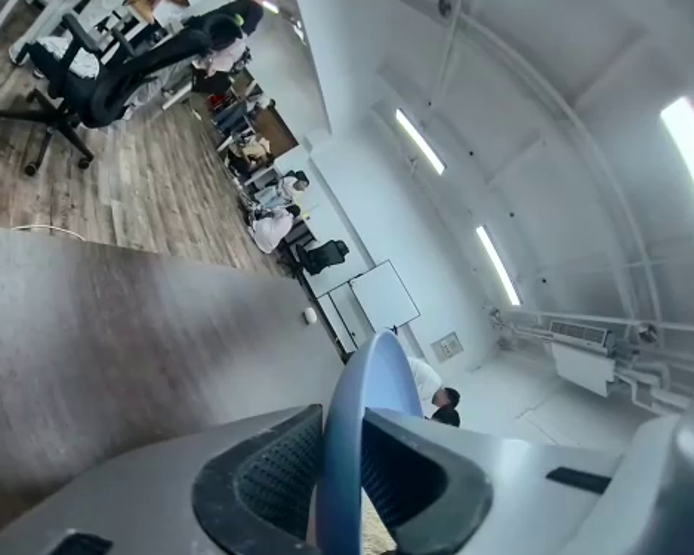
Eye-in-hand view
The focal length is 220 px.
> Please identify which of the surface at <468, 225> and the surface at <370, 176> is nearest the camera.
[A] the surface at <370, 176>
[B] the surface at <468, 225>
B
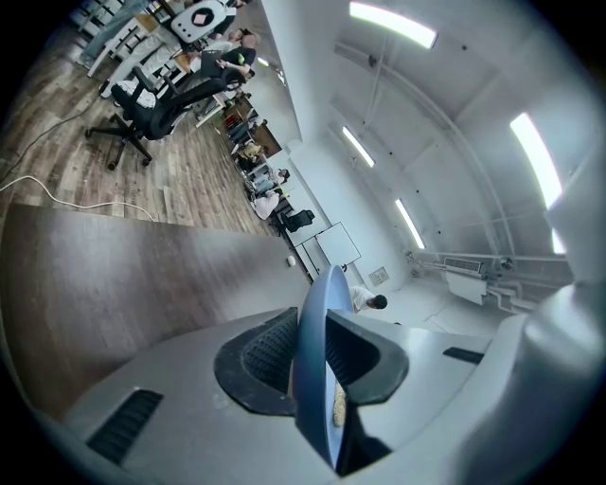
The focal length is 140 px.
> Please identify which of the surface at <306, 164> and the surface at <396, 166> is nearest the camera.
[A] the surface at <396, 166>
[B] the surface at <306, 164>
A
